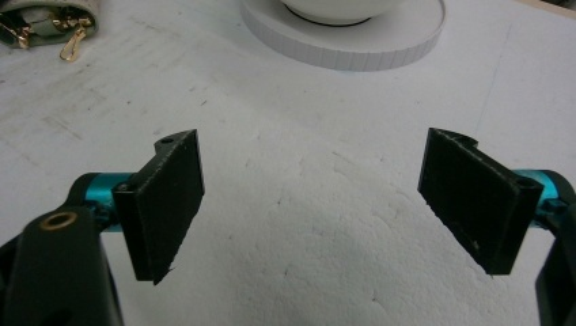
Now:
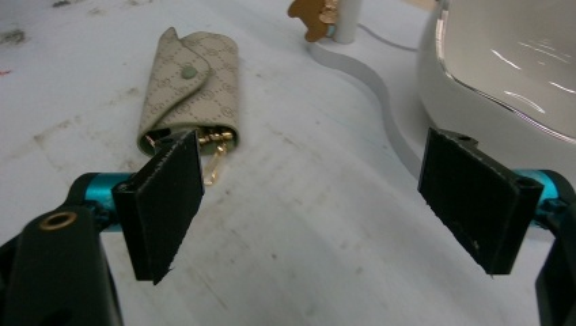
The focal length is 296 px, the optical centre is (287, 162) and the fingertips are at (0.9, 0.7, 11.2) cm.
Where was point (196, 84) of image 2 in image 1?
out of view
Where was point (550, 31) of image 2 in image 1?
out of view
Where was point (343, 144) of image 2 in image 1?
[201, 26]
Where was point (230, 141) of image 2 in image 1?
[89, 27]
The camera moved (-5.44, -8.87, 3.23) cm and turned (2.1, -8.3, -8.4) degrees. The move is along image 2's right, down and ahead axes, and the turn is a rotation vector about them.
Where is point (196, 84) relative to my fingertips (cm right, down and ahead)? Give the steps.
In image 1: out of view, so can't triangulate
Depth ≈ 18.3 cm
Right of the camera = (x - centre x) * depth / focal length = (196 - 287) * 18.3 / 296 = -5.6 cm
Down from the camera = (y - centre y) * depth / focal length = (84 - 162) * 18.3 / 296 = -4.8 cm
From the fingertips = (right, down, depth) - fingertips = (-5.6, -4.8, 18.3) - (0.9, 0.7, 11.2) = (-6.5, -5.5, 7.1) cm
Between the fingers? no
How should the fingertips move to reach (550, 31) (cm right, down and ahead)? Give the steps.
In image 1: out of view, so can't triangulate
Depth ≈ 18.9 cm
Right of the camera = (x - centre x) * depth / focal length = (550 - 287) * 18.9 / 296 = 16.8 cm
Down from the camera = (y - centre y) * depth / focal length = (31 - 162) * 18.9 / 296 = -8.4 cm
From the fingertips = (right, down, depth) - fingertips = (16.8, -8.4, 18.9) - (0.9, 0.7, 11.2) = (15.9, -9.1, 7.7) cm
Between the fingers? no
